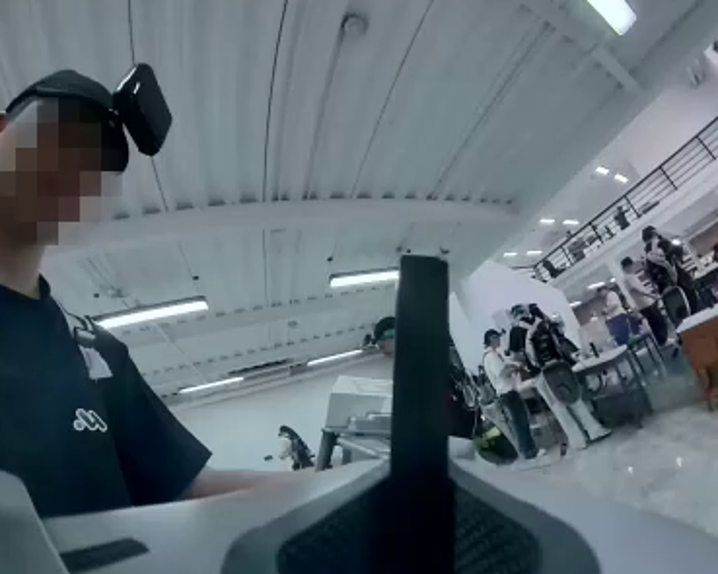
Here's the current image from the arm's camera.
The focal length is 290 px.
[INFO] point (615, 355) depth from viewpoint (cm): 217
[INFO] farther from camera (point (623, 397) vs point (300, 90)): point (623, 397)
[INFO] point (236, 253) observed depth (cm): 276
[INFO] less depth (point (230, 158) vs point (296, 203)): point (230, 158)
[INFO] point (666, 275) distance from lens (cm): 224
[INFO] range point (666, 275) to point (623, 397) (cm): 153
[INFO] dist point (230, 158) to point (296, 203) (cm): 66
